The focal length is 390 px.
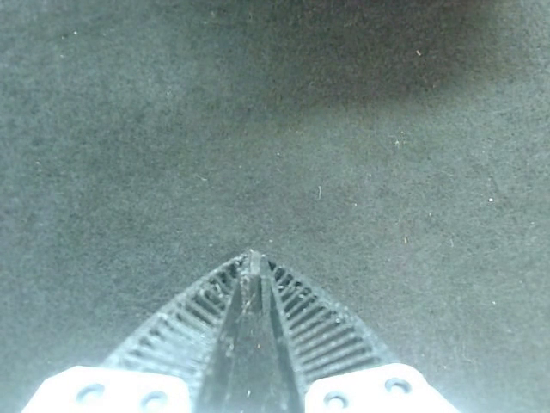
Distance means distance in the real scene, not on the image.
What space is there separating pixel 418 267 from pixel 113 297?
11.3cm

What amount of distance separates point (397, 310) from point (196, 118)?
105mm

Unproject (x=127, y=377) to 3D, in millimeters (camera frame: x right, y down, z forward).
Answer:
(-28, 34, 76)

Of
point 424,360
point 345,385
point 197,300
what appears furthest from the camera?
point 424,360

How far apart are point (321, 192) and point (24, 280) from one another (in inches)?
4.62

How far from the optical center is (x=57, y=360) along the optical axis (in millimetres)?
144

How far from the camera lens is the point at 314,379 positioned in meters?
0.080

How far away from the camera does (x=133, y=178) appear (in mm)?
152

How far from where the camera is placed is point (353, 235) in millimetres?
145

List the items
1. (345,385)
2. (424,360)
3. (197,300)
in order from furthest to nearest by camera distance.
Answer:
1. (424,360)
2. (197,300)
3. (345,385)

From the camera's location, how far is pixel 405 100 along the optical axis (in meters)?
0.150

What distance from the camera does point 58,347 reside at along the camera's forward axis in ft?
0.473

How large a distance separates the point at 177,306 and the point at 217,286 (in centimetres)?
1.4

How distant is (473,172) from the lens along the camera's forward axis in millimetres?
146

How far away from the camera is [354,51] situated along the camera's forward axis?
0.503ft

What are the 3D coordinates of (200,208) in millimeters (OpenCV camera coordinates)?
(-27, 3, 149)

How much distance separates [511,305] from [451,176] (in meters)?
0.050

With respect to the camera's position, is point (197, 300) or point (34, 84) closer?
point (197, 300)

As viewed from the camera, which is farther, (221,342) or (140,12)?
(140,12)

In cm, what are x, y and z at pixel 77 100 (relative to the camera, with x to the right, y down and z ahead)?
(-7.7, -4.0, 15.7)

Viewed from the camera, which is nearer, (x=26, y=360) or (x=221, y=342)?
(x=221, y=342)

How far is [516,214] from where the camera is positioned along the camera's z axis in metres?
0.143

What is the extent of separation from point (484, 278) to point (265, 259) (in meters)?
0.081
